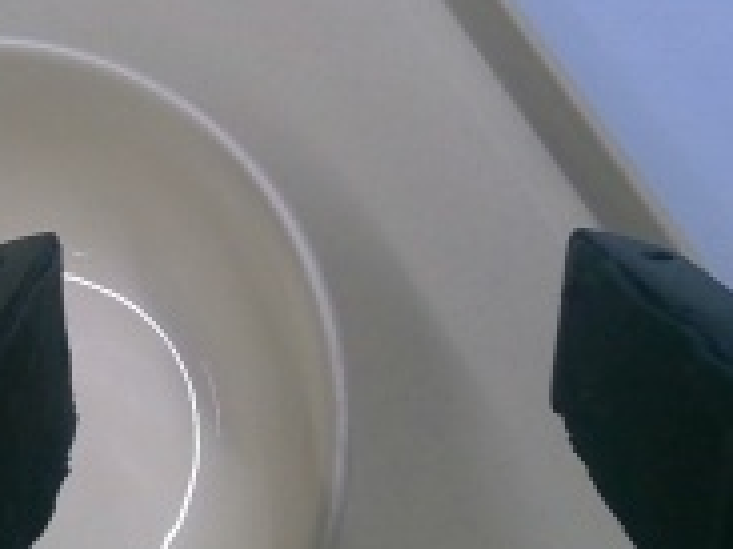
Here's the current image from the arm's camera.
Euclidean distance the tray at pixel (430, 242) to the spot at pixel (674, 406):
4 inches
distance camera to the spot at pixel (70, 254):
7 inches
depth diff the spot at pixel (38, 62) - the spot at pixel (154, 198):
-1 inch
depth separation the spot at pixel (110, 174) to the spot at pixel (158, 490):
1 inch
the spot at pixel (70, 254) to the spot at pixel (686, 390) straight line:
5 inches
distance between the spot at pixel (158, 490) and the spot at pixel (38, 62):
4 inches
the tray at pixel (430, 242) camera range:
8 inches
